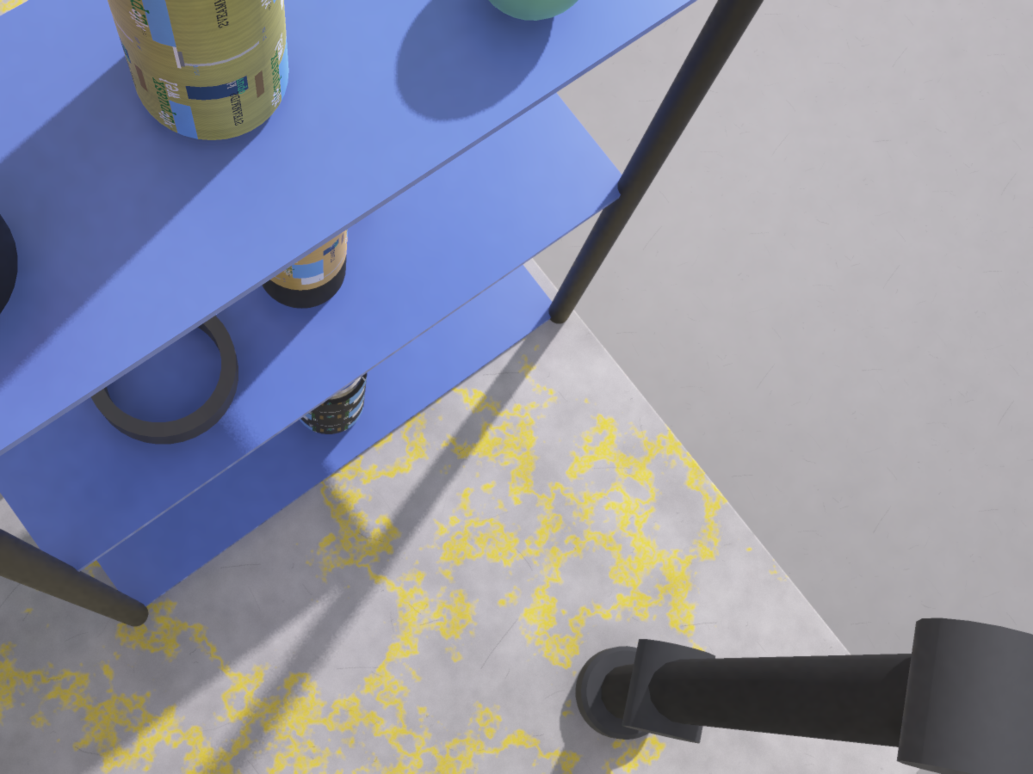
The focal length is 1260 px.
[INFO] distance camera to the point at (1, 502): 109.5 cm.
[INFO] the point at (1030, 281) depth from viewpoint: 198.3 cm.
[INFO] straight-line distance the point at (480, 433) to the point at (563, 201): 32.7 cm.
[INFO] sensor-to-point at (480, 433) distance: 117.0 cm.
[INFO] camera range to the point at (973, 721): 55.3 cm.
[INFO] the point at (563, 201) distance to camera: 90.3 cm.
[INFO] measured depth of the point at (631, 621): 114.8 cm.
